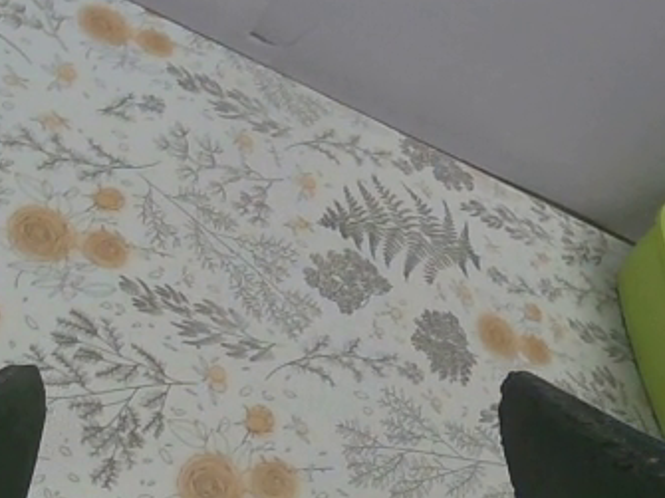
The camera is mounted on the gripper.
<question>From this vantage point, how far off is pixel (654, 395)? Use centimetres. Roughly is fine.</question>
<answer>68</answer>
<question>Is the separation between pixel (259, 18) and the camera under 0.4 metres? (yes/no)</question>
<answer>no</answer>
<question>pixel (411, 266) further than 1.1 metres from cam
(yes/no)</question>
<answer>no</answer>
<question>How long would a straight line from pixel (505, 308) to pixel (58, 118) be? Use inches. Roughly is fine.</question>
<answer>15</answer>
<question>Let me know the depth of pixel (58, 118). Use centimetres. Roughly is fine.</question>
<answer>52</answer>
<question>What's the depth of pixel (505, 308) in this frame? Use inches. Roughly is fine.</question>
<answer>26</answer>
